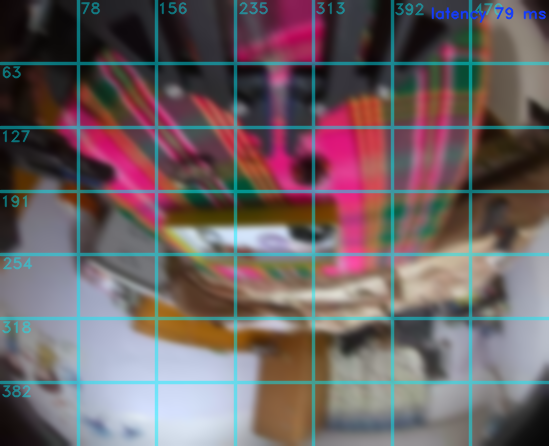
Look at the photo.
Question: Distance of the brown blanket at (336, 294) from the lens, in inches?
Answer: Approx. 32.9 in.

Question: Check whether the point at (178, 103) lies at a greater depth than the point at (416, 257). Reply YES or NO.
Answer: NO.

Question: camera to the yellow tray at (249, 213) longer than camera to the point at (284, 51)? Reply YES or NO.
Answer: YES.

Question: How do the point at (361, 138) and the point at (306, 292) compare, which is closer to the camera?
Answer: The point at (361, 138).

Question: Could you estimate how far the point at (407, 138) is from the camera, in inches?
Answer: Approx. 7.0 in.

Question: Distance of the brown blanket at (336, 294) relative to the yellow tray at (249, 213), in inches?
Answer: Approx. 28.5 in.

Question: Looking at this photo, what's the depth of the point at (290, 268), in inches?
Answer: Approx. 19.4 in.

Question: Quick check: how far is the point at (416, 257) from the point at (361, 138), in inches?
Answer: Approx. 14.6 in.

